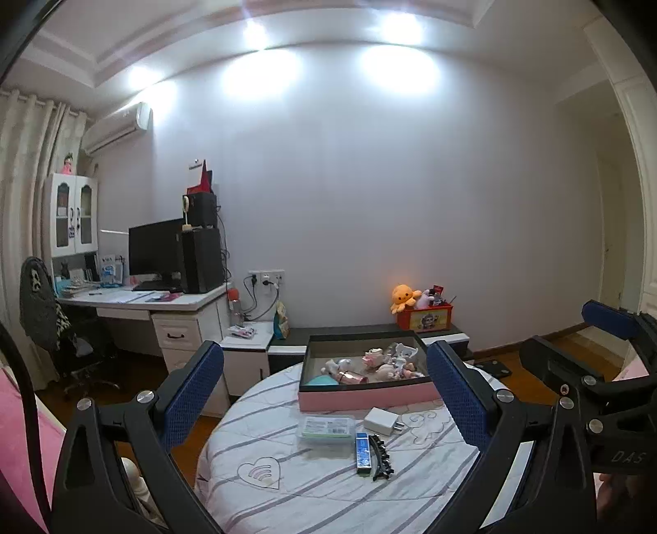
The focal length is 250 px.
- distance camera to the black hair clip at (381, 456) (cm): 28
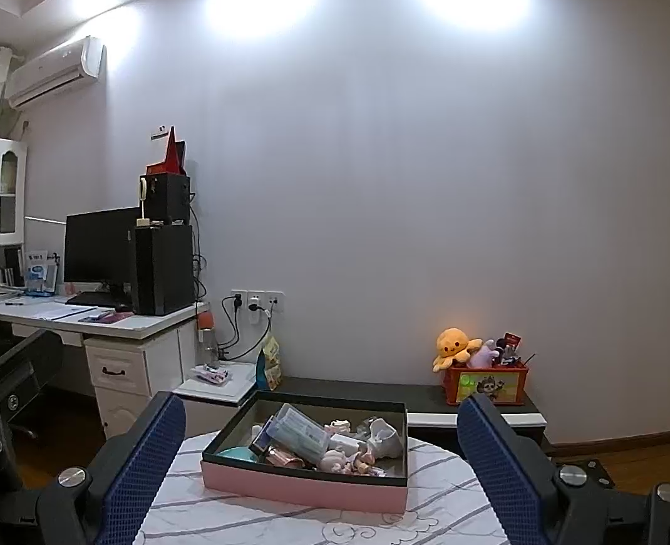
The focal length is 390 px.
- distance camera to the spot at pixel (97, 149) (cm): 176
